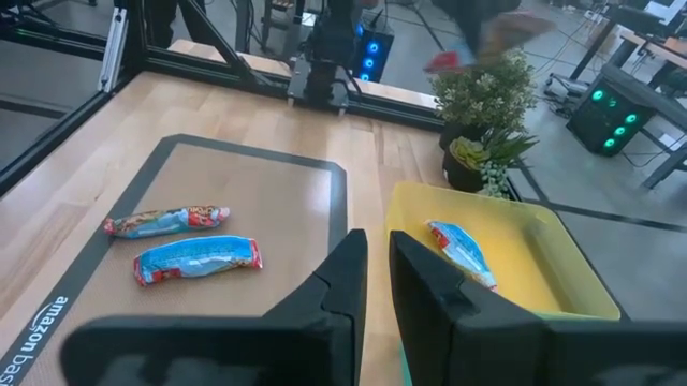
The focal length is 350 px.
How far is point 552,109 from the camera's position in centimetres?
442.7

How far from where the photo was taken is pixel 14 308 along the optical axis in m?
0.311

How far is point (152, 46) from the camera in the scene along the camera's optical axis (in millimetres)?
693

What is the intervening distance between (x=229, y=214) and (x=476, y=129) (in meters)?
0.455

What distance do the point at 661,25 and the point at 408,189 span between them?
5190mm

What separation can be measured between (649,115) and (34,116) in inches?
190.56

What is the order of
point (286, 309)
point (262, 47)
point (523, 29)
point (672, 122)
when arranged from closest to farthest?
point (286, 309) → point (523, 29) → point (262, 47) → point (672, 122)

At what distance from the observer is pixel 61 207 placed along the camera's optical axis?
0.404 m

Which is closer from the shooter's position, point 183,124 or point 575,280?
point 575,280

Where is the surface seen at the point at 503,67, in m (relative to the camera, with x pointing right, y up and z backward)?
(0.280, 0.215, -0.594)

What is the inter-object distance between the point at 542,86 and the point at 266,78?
5.306m

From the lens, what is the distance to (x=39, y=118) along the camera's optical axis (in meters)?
1.720

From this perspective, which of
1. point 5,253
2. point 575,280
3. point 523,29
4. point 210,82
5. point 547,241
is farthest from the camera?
point 210,82

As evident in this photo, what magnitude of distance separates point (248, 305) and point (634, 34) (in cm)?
512.5

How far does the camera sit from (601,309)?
1.363 ft

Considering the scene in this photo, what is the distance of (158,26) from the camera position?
685 millimetres

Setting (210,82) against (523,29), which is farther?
(210,82)

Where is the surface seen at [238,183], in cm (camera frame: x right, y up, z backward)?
(-15.2, 1.0, -50.5)

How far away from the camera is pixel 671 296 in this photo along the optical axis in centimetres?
215.6

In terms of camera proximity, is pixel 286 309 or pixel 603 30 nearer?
pixel 286 309

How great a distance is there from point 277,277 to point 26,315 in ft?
0.756

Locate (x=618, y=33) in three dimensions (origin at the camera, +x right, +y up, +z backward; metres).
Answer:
(3.307, 1.883, -4.076)

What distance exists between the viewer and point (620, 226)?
2.661m
